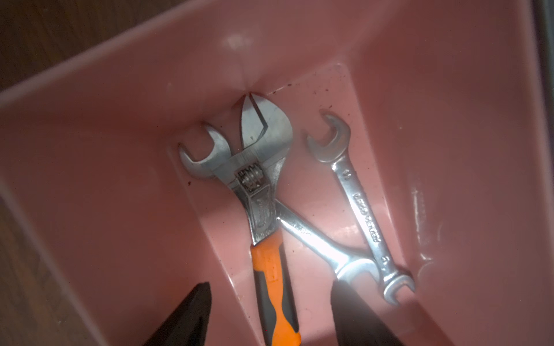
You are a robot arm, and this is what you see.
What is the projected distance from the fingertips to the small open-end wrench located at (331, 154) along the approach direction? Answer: 6.8 centimeters
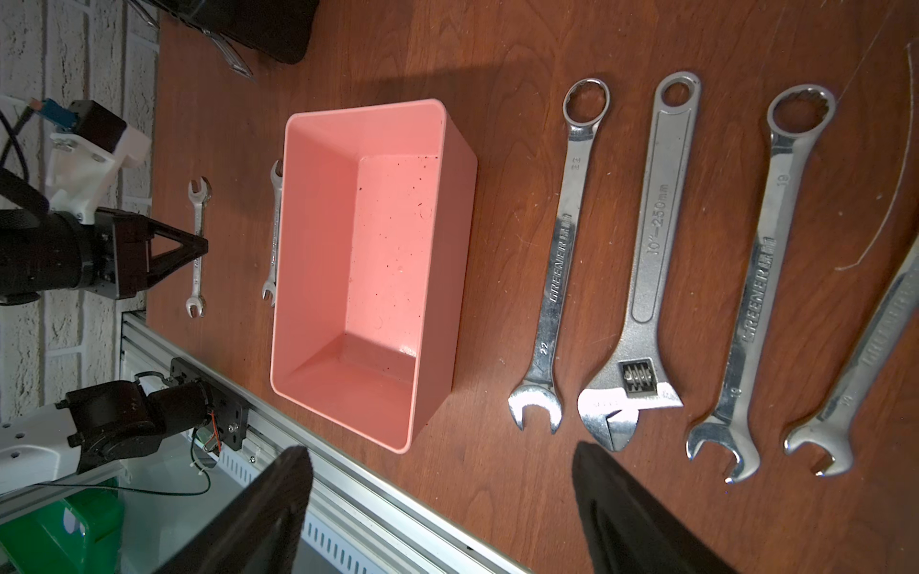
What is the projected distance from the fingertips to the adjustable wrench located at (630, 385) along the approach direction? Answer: 11.4 centimeters
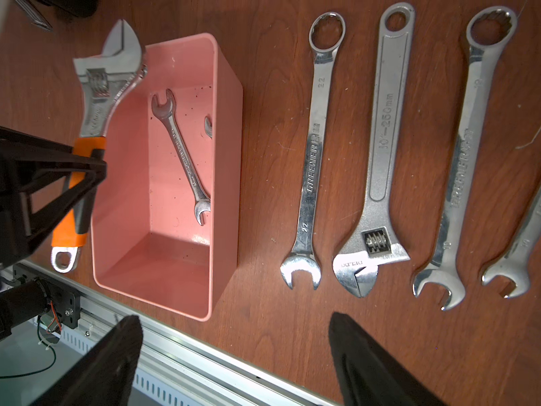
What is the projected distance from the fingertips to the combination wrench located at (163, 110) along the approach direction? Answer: 24.6 centimeters
